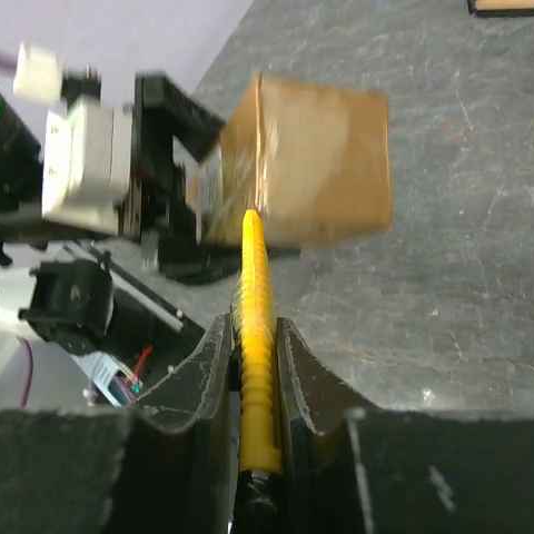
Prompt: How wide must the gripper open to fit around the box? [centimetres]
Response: 8.1 cm

